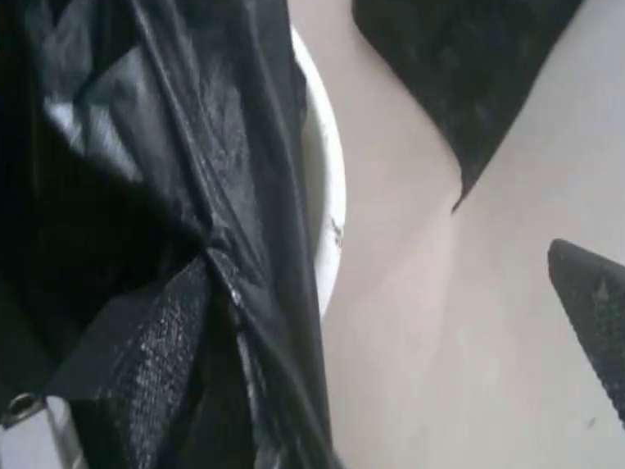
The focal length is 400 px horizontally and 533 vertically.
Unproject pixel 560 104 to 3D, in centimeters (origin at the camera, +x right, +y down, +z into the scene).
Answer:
(24.3, -9.6, 36.9)

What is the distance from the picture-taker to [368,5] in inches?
17.62

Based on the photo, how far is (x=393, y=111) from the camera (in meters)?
0.469

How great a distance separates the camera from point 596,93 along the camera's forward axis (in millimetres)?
350

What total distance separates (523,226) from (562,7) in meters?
0.163

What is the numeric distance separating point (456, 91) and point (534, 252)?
15.4 centimetres

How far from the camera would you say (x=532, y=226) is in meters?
0.402

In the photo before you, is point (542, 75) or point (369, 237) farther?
point (369, 237)

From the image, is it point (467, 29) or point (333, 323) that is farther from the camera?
point (333, 323)

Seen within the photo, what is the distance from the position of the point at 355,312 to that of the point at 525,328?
22.0cm

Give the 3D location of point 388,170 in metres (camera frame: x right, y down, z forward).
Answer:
(0.095, -0.058, 0.485)

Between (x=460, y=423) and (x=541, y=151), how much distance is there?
0.887ft

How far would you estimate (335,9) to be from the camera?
490 mm

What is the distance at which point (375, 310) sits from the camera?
1.743ft

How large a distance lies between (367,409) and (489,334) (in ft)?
0.669

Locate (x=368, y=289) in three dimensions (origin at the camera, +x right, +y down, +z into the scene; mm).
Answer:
(77, 56, 532)

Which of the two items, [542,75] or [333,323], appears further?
[333,323]

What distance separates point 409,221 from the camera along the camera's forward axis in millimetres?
482

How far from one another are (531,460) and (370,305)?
24.0 cm

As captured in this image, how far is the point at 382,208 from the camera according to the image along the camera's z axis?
19.64 inches

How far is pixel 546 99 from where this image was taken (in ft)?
1.232
